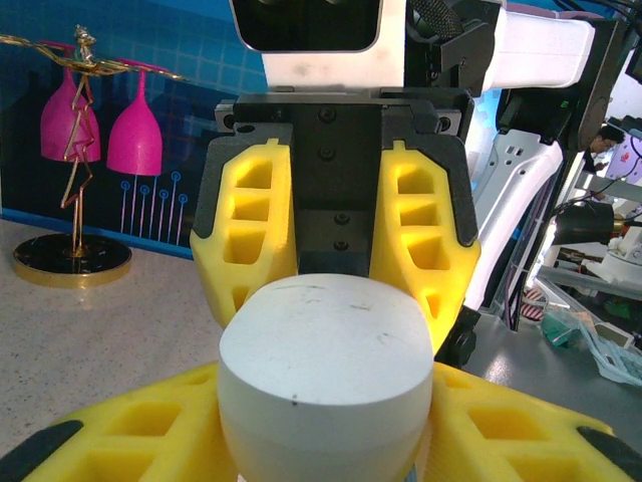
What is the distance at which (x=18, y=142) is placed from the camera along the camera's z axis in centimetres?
70.6

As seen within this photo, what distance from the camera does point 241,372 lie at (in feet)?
0.20

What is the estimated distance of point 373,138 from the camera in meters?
0.14

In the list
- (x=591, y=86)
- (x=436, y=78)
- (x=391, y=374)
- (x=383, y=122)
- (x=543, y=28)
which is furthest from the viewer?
(x=591, y=86)

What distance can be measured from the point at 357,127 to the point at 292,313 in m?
0.09

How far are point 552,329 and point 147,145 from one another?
0.79 meters

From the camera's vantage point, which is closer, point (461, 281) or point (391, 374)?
point (391, 374)

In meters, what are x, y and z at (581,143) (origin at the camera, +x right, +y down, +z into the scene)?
(0.266, -0.100, 0.395)

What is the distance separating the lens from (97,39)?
652mm

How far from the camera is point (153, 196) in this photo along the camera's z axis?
28.99 inches

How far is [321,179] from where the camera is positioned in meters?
0.15

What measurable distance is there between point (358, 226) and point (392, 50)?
66mm

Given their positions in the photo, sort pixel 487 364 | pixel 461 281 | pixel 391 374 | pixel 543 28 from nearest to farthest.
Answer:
pixel 391 374
pixel 461 281
pixel 543 28
pixel 487 364

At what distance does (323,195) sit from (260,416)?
10.7 centimetres

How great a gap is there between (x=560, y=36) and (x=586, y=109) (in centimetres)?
8.6

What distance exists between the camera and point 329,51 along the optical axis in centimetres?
12.4

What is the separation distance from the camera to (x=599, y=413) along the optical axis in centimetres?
55.0

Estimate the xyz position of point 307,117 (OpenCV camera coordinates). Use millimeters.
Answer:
(-5, -43, 137)

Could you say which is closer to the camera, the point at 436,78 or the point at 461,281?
the point at 461,281

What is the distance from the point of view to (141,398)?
2.73 inches

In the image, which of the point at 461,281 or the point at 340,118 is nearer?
the point at 461,281

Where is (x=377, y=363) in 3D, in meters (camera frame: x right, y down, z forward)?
(0.009, 0.019, 0.062)

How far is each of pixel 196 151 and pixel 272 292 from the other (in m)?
0.68
